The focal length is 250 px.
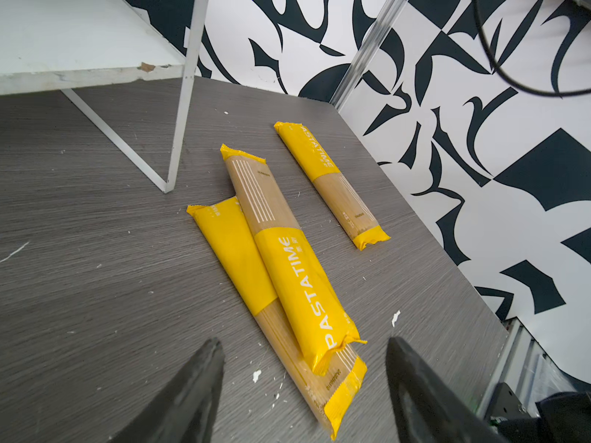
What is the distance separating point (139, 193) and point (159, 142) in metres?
0.096

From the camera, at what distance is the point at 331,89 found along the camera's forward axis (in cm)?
77.7

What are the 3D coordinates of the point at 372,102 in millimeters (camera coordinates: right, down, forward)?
(236, -337, 732)

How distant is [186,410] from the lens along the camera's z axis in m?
0.071

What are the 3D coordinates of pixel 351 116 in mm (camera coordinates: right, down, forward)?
(186, -324, 799)

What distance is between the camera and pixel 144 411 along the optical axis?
63 mm

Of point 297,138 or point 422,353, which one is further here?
point 297,138

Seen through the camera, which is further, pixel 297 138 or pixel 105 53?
pixel 297 138

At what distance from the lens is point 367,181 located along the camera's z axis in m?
0.597

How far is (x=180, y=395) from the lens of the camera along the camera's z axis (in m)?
0.068

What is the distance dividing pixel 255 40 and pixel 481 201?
2.059ft

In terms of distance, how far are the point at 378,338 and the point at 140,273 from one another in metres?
0.311

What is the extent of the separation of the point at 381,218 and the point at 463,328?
9.37 inches

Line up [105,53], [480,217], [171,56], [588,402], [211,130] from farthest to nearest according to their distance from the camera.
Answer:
[480,217] → [211,130] → [588,402] → [171,56] → [105,53]

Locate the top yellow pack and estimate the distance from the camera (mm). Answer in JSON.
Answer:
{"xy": [296, 275], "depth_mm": 285}

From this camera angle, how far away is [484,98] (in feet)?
1.730

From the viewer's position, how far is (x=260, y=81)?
636 mm

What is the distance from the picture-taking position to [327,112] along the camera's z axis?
71.6cm
